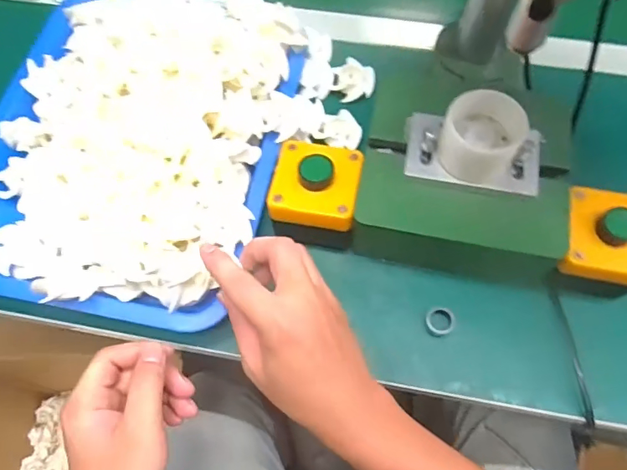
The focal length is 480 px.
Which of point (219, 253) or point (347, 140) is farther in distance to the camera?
point (347, 140)

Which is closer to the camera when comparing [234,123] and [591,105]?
[234,123]

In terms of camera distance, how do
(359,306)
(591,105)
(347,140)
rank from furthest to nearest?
(591,105) → (347,140) → (359,306)

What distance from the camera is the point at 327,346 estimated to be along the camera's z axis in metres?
0.307

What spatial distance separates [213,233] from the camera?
37.4 centimetres

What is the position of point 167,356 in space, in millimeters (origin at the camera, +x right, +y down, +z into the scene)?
(-101, 84, 327)

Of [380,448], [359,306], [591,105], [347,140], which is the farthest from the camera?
[591,105]

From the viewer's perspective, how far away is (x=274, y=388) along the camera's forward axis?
0.307m

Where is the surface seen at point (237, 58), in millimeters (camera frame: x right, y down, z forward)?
(-67, -156, 434)

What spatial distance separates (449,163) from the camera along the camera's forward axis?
36.0 cm

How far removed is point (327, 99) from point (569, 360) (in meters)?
0.319

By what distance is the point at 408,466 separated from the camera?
297 mm

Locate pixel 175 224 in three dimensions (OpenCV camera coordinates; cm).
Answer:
(-10.8, -0.8, 37.8)

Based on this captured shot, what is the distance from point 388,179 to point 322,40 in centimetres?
19.8

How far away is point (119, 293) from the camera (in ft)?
1.207

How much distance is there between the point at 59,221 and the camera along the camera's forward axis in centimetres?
39.3

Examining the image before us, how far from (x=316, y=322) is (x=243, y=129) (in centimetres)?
20.0

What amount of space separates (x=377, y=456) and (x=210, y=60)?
343 mm

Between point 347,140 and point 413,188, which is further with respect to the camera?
point 347,140

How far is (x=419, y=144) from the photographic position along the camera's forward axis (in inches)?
14.85

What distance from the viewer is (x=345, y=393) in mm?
307

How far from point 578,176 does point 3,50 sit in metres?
0.672

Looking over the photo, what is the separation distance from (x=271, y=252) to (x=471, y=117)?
0.614ft
